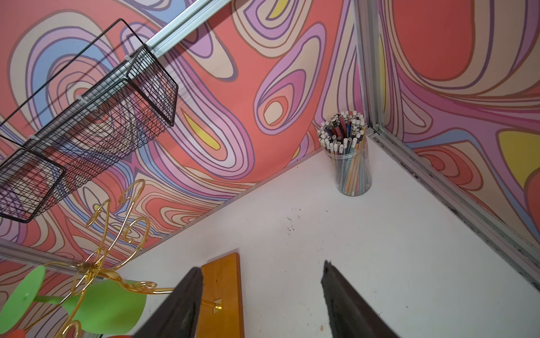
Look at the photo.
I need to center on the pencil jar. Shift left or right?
right

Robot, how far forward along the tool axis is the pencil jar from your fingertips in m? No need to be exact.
0.29 metres

